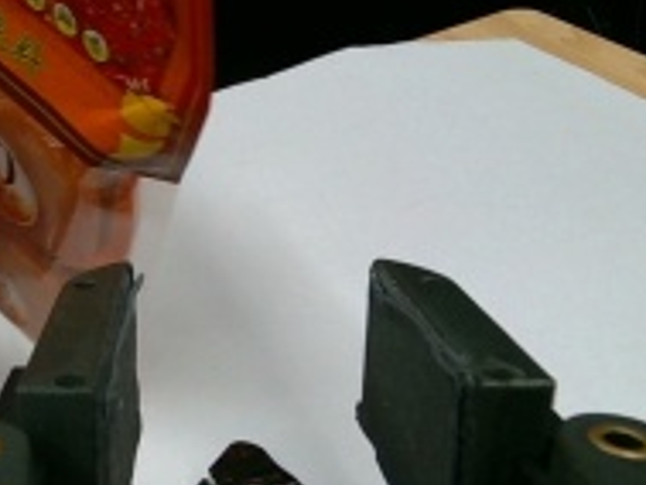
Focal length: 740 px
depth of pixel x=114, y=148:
18.8cm.
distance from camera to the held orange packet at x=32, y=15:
18.3cm.
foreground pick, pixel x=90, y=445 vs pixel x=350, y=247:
Pixel x=90, y=445.
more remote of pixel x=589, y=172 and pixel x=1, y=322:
Pixel x=589, y=172.
